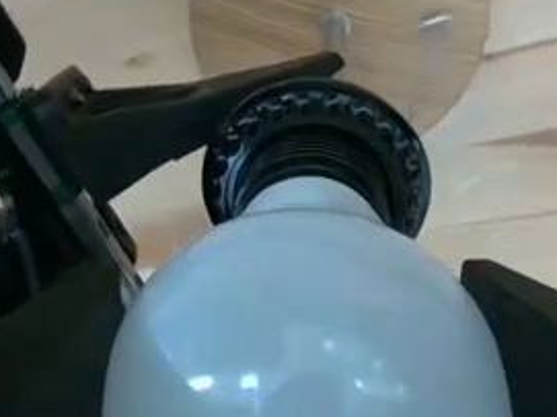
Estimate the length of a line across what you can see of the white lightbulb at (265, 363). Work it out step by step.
True span ≈ 5.2 cm
Edges: (109, 363), (500, 363)
Span in pixels = 500 − 109 = 391 px
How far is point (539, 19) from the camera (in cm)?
32.5
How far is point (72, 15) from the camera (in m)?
0.405
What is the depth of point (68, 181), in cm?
16.1
